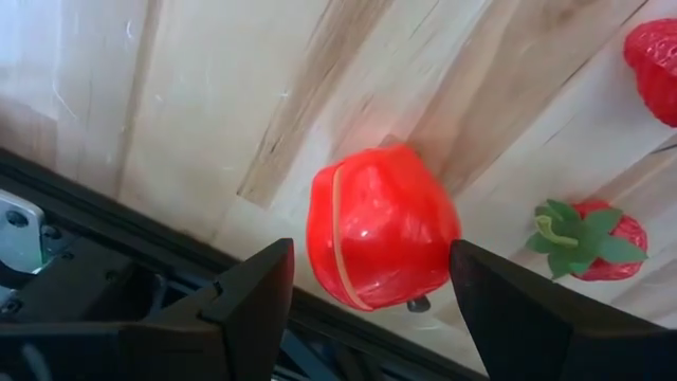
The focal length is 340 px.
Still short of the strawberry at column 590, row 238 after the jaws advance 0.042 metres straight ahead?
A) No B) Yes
A
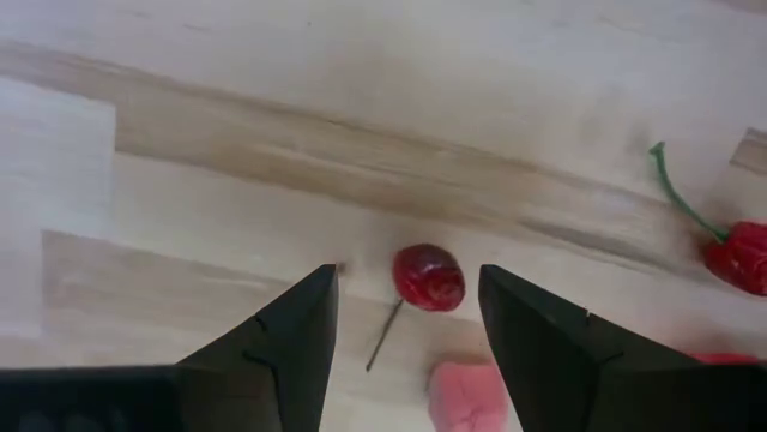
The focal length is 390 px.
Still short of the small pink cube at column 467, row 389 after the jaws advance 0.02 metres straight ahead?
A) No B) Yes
A
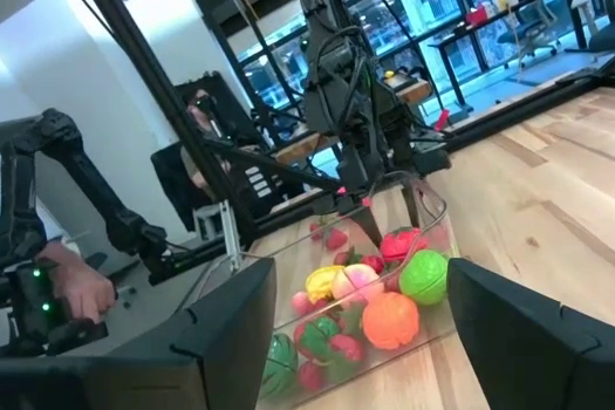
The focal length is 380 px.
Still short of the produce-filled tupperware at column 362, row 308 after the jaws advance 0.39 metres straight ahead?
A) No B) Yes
A
